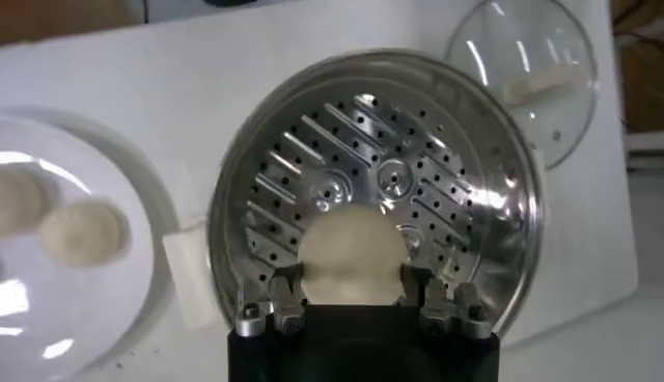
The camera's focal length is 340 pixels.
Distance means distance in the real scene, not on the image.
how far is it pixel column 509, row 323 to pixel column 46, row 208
A string stretched from pixel column 509, row 323 to pixel column 46, row 208 would measure 21 inches.

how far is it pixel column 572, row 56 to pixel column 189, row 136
A string stretched from pixel column 572, row 56 to pixel column 189, row 136 would measure 24 inches.

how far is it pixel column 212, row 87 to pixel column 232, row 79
A string stretched from pixel column 212, row 87 to pixel column 232, row 79 would measure 1 inch.

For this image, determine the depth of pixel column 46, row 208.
The camera is separated from pixel column 46, row 208 by 16 inches.

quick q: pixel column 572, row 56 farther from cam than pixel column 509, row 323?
yes

